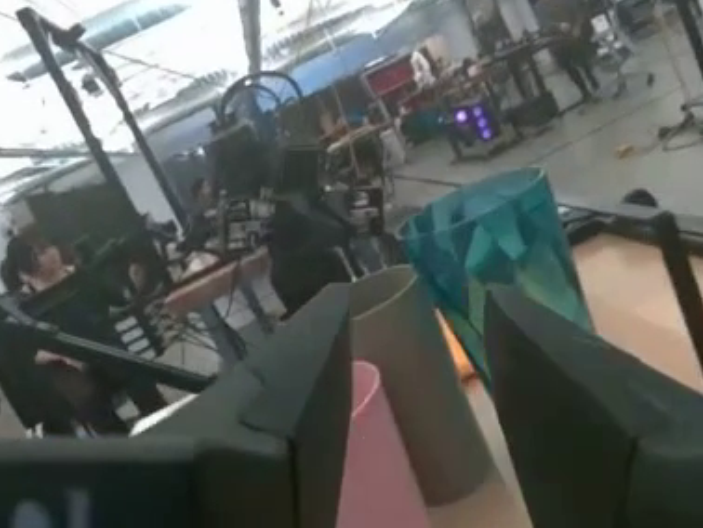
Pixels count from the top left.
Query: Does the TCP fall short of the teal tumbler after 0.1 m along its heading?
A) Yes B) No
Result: A
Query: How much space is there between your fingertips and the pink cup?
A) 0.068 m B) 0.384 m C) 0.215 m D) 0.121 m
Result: C
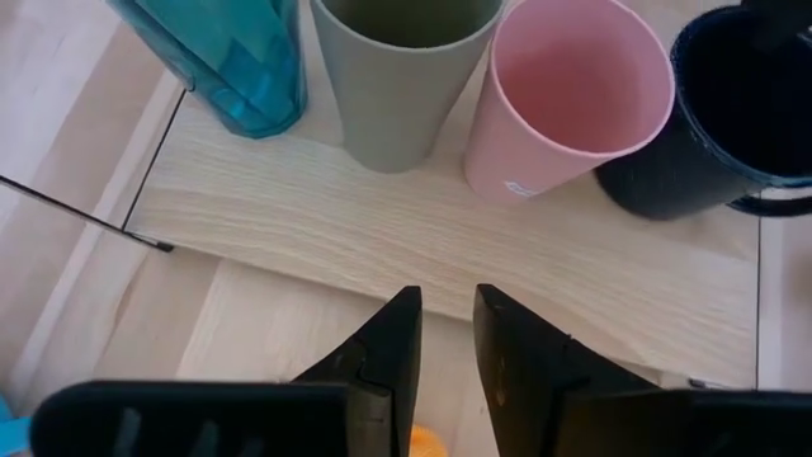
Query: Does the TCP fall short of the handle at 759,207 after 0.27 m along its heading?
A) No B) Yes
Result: A
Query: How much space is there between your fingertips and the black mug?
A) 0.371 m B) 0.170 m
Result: B
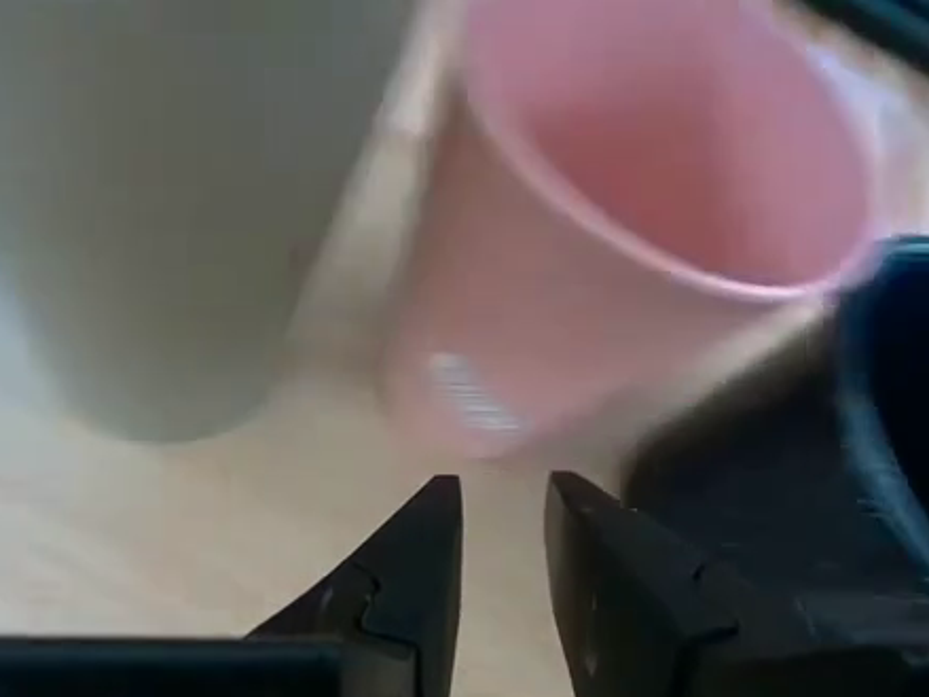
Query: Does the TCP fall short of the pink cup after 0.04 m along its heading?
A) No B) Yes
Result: B
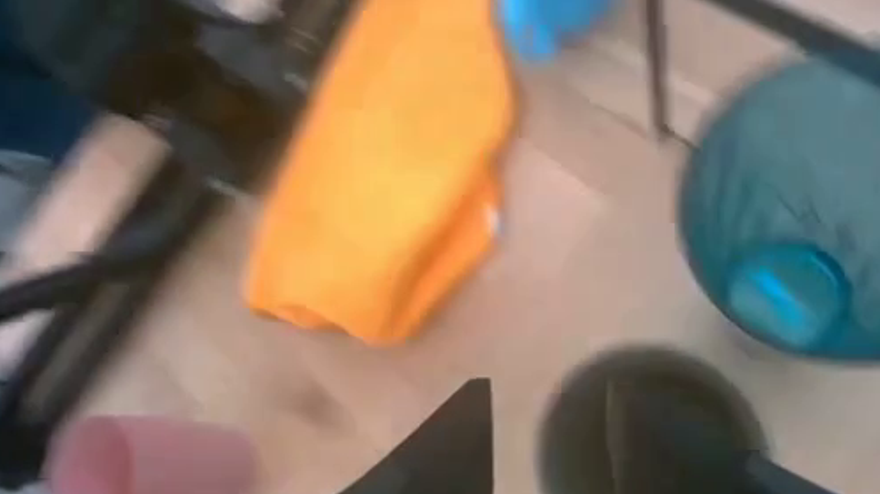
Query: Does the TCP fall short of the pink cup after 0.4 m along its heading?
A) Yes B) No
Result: B
